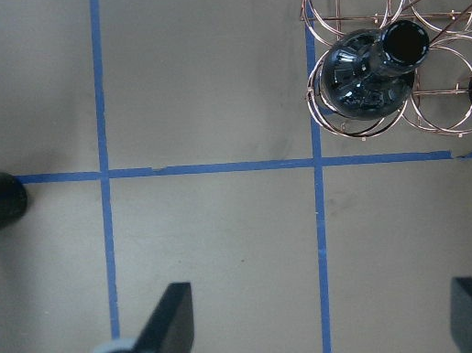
### What's the depth to the bottle @ column 367, row 78, in mm? Digits only.
302

### The bottle @ column 367, row 78: lateral and vertical shift needed to align the TCP, in mm?
right: 45, then up: 85

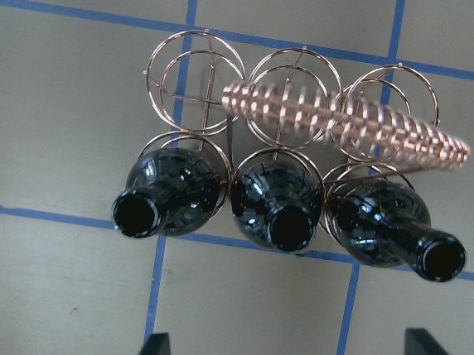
### What's the depth to the bottle @ column 379, row 218, in mm? Digits only.
283

### The bottle @ column 379, row 218: lateral and vertical shift needed to align the TCP, in mm?
right: 78, then up: 32

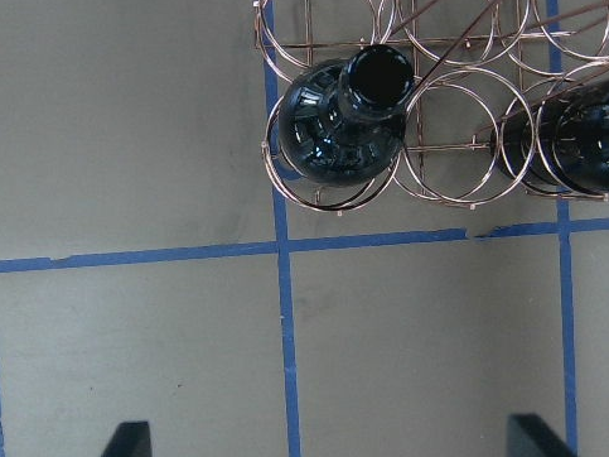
### What's the depth to the bottle @ column 344, row 109, in mm? Digits only.
251

### The bottle @ column 344, row 109: lateral and vertical shift needed to align the TCP, in mm?
right: 15, then up: 96

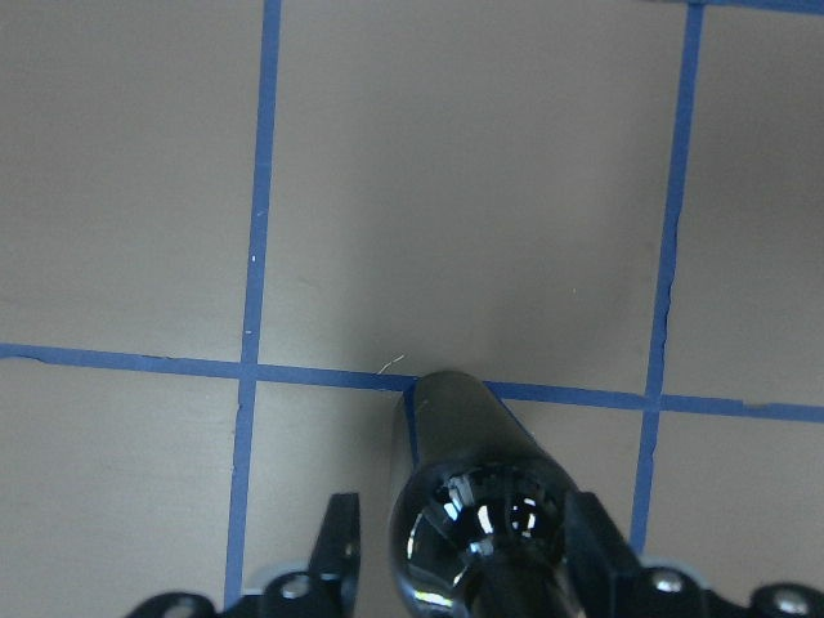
### What's the depth to the bottle, in mm? Digits only.
177

### The bottle: lateral and vertical shift needed to align the TCP, in mm?
right: 6, then down: 9

